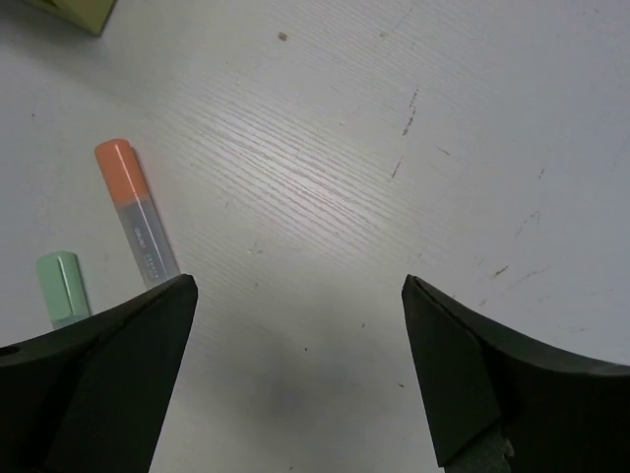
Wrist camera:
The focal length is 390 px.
the orange marker at (116, 160) offset left or right - Left 128 mm.
the green marker at (57, 268) left/right of gripper - Left.
the orange marker at (116, 160) depth - 258 mm.
